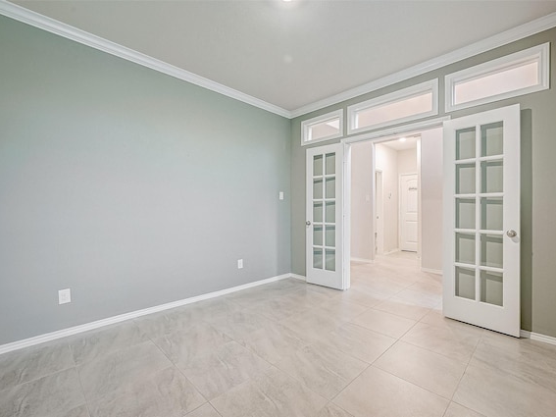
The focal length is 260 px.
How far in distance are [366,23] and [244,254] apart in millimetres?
3102

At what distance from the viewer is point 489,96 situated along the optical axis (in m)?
2.53

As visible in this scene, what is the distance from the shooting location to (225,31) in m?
2.44

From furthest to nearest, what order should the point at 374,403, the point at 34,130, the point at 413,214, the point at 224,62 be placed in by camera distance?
1. the point at 413,214
2. the point at 224,62
3. the point at 34,130
4. the point at 374,403

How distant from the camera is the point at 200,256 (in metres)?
3.35

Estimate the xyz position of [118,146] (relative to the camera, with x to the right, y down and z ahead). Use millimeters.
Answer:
(-1683, -650, 2703)

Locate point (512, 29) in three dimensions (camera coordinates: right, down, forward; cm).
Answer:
(218, -166, 235)

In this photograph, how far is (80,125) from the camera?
8.18ft

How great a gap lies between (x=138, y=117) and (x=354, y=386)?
3224mm

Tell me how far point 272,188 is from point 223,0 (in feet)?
8.45

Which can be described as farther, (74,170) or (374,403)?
(74,170)

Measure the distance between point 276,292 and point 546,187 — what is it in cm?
311

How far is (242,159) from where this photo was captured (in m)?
3.81

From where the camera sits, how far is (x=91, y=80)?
2.56m

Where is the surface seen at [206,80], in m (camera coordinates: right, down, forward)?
(-0.94, -1.67, 3.34)

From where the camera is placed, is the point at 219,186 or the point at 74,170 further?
the point at 219,186

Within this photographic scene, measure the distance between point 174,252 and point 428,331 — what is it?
2.87 metres

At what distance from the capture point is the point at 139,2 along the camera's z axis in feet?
6.87

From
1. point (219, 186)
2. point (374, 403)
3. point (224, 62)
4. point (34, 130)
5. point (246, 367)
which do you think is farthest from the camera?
point (219, 186)

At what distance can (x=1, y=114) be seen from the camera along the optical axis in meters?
2.14

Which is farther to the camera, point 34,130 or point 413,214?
point 413,214

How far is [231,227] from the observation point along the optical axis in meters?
3.68

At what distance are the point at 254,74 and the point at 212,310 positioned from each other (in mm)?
2937
